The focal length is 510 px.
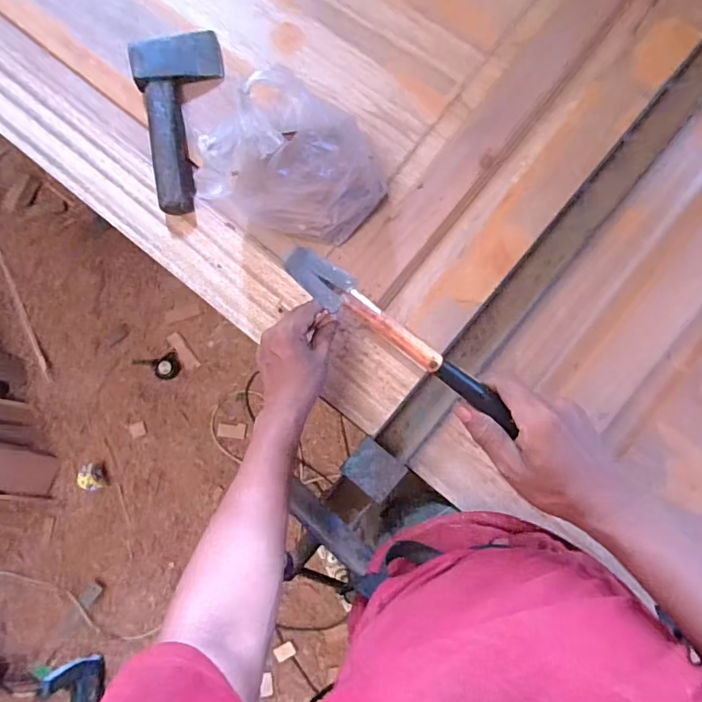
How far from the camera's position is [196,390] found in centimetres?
154.9

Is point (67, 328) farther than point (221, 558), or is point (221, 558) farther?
point (67, 328)

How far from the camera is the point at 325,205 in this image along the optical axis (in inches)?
23.81

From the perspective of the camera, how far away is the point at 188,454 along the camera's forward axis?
1534 mm

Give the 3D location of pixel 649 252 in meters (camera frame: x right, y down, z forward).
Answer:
(0.368, -0.121, 0.625)

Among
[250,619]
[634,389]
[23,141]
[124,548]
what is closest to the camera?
[250,619]

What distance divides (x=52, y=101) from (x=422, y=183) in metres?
0.552

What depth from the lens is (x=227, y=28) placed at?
721mm

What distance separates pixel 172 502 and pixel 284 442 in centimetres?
117.6

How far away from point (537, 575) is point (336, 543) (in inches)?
10.09

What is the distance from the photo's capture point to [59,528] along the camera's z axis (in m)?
1.588

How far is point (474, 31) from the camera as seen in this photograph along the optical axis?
68.4cm

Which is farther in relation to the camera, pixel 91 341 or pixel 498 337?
pixel 91 341

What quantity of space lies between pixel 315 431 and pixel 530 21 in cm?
111.4

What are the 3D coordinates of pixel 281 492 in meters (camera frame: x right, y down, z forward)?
(-0.063, 0.128, 0.459)

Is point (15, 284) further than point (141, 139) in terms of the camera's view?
Yes

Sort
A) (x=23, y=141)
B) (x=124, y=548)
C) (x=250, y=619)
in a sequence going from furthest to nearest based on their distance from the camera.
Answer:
(x=124, y=548) → (x=23, y=141) → (x=250, y=619)

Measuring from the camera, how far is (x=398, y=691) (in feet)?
0.751

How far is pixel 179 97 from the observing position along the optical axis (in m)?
0.694

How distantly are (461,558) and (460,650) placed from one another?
0.589 ft

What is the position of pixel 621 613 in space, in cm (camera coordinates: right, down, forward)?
(18.2, 17.6, 34.1)

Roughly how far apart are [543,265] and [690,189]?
0.205m

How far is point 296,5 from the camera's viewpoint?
71.7 cm
